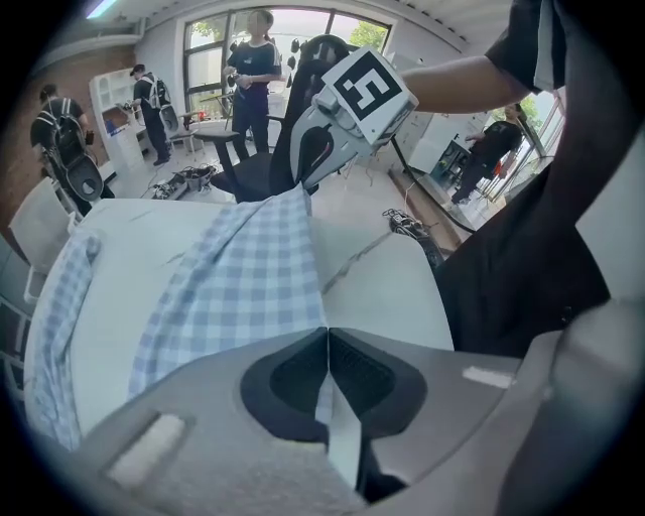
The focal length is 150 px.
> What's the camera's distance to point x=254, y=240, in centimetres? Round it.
~16 cm.
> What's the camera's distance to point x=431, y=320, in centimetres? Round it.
~15 cm.
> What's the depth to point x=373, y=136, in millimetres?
~129 mm.
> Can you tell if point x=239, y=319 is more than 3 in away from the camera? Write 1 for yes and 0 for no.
1
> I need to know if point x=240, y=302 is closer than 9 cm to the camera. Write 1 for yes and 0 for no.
0
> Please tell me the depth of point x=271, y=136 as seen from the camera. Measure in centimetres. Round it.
~209 cm.
